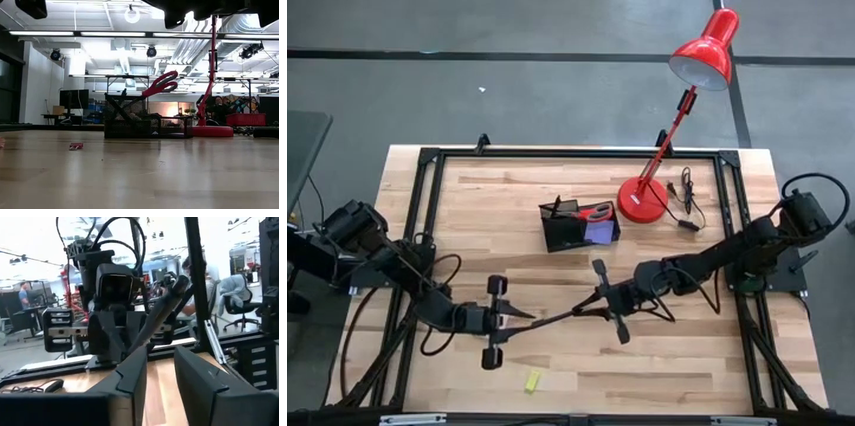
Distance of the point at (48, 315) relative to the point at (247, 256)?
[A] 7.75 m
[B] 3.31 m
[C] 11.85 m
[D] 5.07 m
D
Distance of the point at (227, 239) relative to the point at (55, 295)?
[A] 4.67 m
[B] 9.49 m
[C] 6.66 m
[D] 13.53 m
A
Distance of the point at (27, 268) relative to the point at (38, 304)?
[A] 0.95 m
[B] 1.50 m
A
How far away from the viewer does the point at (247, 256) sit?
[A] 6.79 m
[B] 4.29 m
B
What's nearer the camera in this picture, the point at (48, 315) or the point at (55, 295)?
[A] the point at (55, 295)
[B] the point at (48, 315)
B
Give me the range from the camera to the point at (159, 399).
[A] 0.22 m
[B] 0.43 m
B
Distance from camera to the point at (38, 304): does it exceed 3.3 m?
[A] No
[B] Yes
B
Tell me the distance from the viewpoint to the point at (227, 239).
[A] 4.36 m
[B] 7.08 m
A
